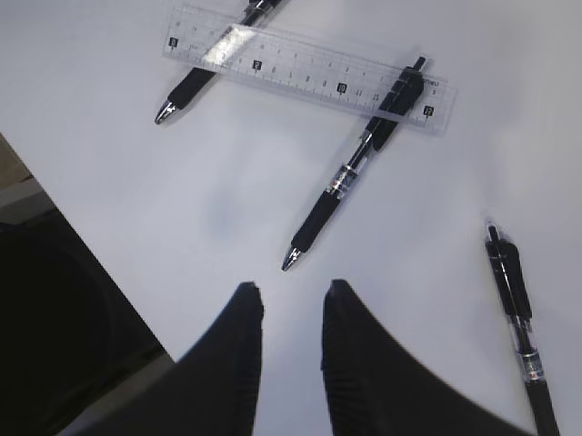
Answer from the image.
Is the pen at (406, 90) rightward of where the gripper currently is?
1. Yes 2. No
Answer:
1. Yes
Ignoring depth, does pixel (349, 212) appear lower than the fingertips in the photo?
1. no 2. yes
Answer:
1. no
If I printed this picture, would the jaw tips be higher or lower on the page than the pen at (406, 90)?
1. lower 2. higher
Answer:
1. lower
